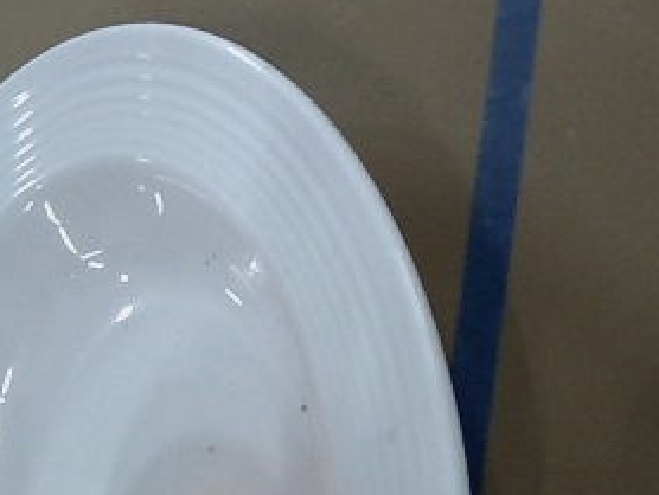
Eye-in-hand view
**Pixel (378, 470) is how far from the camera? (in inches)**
7in

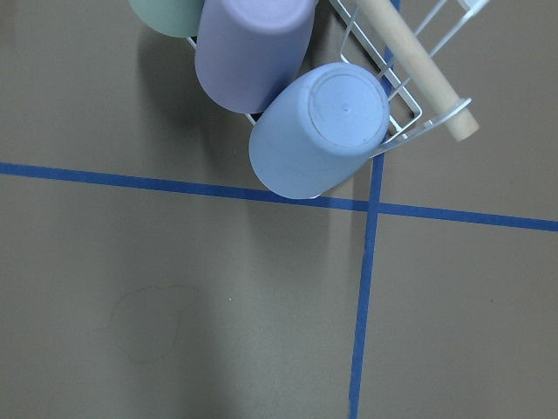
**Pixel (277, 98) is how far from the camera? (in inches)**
9in

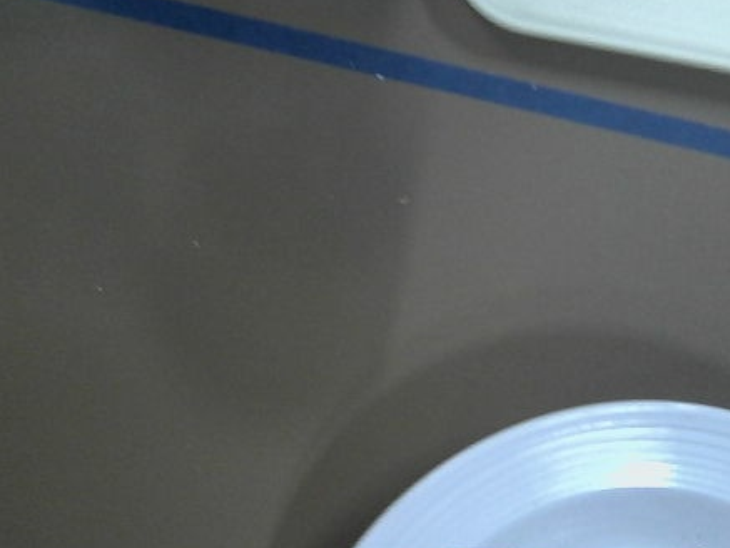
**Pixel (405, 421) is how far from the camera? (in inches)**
10in

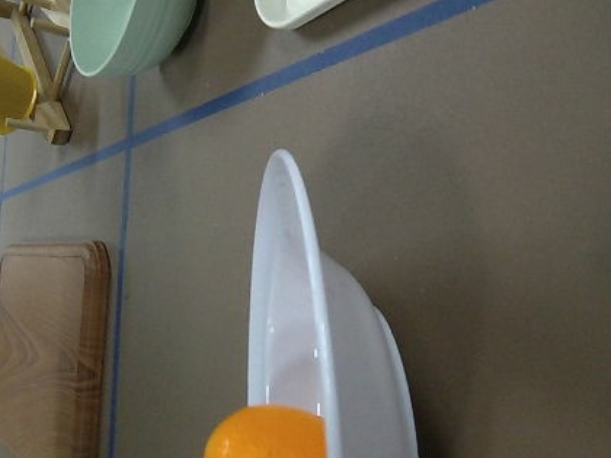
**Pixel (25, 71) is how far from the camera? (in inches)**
26in

